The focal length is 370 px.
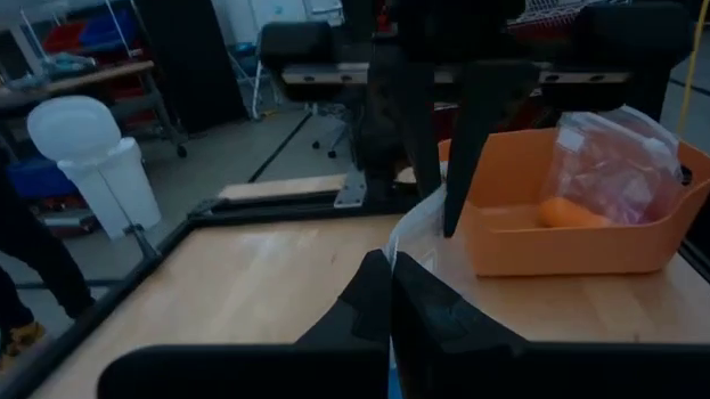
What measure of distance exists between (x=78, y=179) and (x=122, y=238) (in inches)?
18.07

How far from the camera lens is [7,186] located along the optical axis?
4.532 feet

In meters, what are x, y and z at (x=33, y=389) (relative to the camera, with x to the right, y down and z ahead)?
(-0.359, 0.212, 0.404)

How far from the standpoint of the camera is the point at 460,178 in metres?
0.168

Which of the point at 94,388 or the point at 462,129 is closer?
the point at 462,129

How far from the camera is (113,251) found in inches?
90.48

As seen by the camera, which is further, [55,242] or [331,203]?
[55,242]

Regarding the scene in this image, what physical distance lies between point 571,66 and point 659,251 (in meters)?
0.316

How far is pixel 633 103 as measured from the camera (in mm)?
445

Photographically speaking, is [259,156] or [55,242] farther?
[259,156]

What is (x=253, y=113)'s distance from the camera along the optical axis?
15.059ft

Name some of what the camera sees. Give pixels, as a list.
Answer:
- crinkly clear bag (614, 168)

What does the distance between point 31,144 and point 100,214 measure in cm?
110.3

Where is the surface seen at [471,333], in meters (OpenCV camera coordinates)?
(0.019, 0.022, 0.060)

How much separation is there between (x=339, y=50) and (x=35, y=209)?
3.809 metres

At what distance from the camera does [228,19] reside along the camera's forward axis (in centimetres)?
429.5

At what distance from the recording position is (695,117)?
2.484m

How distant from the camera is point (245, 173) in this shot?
9.910 ft
